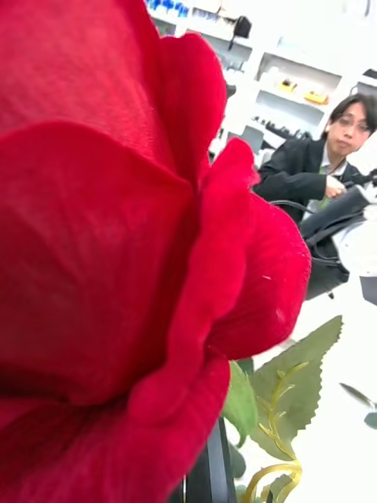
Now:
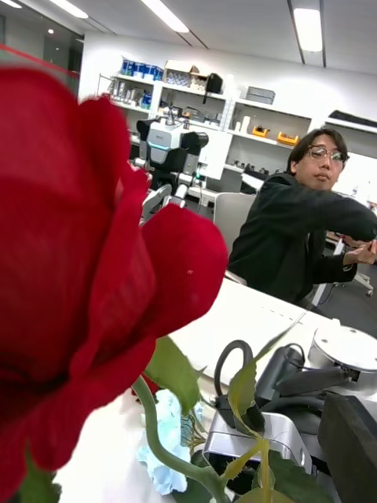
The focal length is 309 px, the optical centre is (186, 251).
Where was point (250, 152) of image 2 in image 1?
[272, 108]
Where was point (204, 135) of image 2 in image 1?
[232, 84]
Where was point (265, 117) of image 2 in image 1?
[293, 71]
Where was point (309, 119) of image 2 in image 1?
[339, 77]
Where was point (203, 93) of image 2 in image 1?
[230, 38]
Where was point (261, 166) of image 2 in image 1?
[282, 124]
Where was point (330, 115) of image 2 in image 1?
[363, 74]
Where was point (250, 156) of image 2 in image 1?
[271, 113]
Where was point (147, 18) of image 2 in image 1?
out of view
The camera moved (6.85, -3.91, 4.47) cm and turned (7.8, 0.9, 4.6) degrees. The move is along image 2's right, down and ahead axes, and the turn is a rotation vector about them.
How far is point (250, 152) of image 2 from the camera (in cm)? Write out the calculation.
In image 1: (272, 108)
Lens distortion: small
Without the rotation = (272, 108) rotated by (-7.8, -0.9, -4.6) degrees = (253, 151)
Disparity in x = 253 - 250 = 3 px, too small to triangulate
Depth by eye ≈ 503.1 cm
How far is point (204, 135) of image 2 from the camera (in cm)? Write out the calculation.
In image 1: (232, 84)
Lens distortion: small
Without the rotation = (232, 84) rotated by (-7.8, -0.9, -4.6) degrees = (213, 132)
Disparity in x = 213 - 204 = 9 px, too small to triangulate
Depth by eye ≈ 204.8 cm
